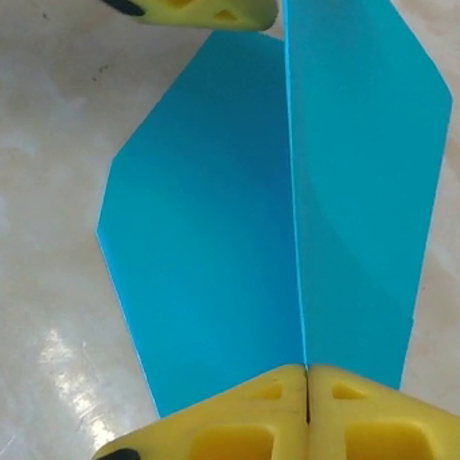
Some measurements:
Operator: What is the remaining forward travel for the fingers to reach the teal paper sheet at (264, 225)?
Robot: approximately 7 cm
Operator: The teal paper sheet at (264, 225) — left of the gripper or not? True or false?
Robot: true
